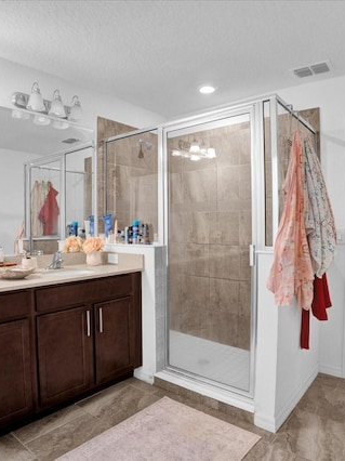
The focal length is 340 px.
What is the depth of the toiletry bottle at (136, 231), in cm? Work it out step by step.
Edges: (135, 219), (134, 243)
Actual size: about 20.6 cm
Size in pixels = sqrt((135 - 134)^2 + (243 - 219)^2) = 24 px
Depth = focal length * actual size / size in pixels = 340 * 20.6 / 24 = 291.8 cm
